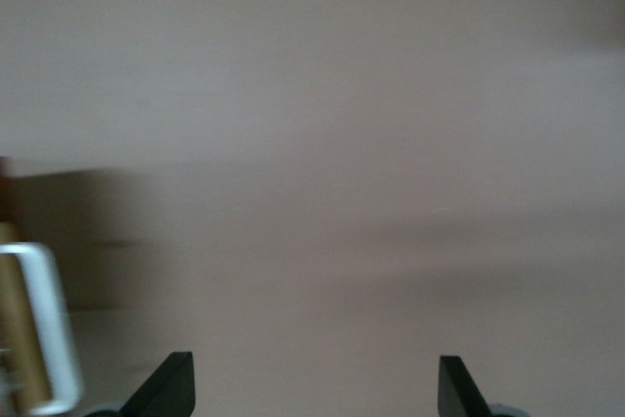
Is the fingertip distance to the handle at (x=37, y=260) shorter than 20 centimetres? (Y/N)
N

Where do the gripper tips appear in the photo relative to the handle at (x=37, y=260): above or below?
below

